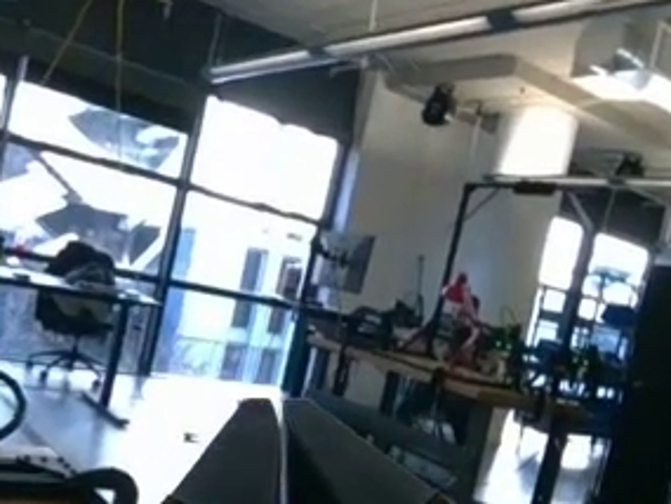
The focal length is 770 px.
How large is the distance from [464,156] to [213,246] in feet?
6.188

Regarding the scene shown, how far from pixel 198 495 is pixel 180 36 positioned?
214.25 inches

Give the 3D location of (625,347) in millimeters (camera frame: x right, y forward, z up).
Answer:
(1769, 5043, -603)

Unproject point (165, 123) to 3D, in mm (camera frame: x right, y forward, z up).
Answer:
(-1163, 5173, 872)

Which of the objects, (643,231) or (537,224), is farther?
(643,231)

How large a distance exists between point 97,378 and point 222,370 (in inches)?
36.52

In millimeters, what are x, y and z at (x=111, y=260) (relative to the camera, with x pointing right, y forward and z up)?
(-1434, 4763, -49)

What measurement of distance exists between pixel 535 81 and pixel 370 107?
109.1cm

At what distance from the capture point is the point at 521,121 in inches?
223.74

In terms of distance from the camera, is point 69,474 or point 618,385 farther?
point 618,385

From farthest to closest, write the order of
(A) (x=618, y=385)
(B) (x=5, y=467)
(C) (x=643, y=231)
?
(C) (x=643, y=231) → (A) (x=618, y=385) → (B) (x=5, y=467)

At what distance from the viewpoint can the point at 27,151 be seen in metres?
4.734

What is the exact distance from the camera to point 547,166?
5.674 meters

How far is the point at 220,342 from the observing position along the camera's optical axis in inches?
207.72

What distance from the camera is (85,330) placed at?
181.66 inches

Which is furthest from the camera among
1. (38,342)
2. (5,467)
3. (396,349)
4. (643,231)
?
(643,231)

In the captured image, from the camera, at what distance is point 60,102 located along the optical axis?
4.819 metres

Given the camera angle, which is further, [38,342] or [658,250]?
[658,250]

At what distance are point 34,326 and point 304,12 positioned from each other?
271.1 cm

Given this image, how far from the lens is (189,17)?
523.5cm

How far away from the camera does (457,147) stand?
5.640 metres

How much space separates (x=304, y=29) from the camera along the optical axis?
5.476m

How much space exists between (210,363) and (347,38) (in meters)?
2.342
